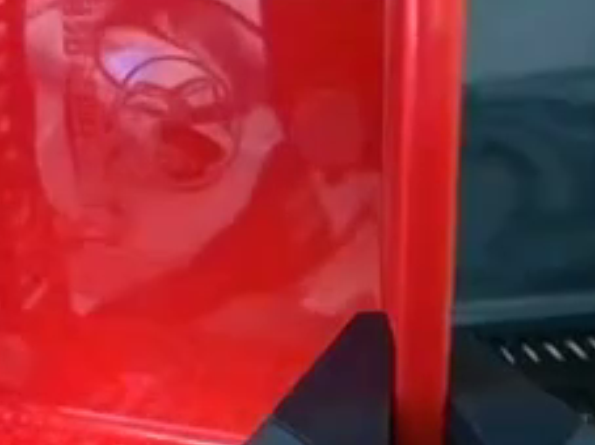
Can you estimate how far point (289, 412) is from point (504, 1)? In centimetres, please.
The distance is about 24.7 centimetres.
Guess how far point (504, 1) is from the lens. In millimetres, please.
Roughly 293 millimetres.
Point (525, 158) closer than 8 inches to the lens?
No.
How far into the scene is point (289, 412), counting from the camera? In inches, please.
Its depth is about 3.0 inches.
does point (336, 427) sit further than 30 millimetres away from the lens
Yes.
